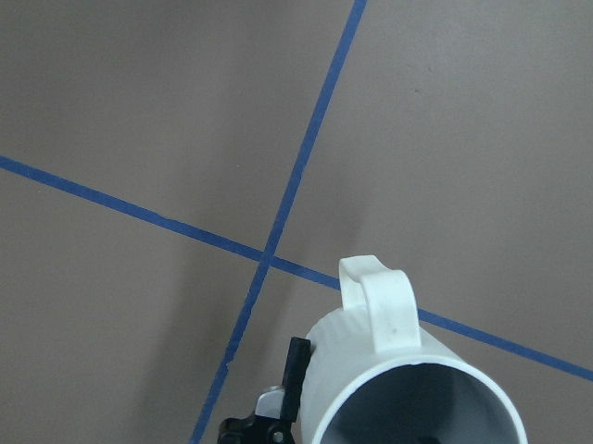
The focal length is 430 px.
How far back from the lens is pixel (427,343)? I need it in cm. Return JSON.
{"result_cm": 16.6}
Quick one: depth of pixel (405,119)? I need it in cm. Return JSON.
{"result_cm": 37.7}
Need the closer of pixel (9,93) and pixel (552,267) to the camera. Return JSON.
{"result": "pixel (9,93)"}
distance camera pixel (289,154)
I need it in cm. Return JSON.
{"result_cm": 37.2}
Can you estimate how far pixel (405,119) is from pixel (552,267)? I need it in cm. Return JSON.
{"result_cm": 19.8}
How much distance separates the camera from pixel (87,410)? I need it in cm. Return JSON.
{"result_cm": 38.2}
Are the camera and pixel (295,17) separated by more than 52 cm? Return JSON.
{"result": false}
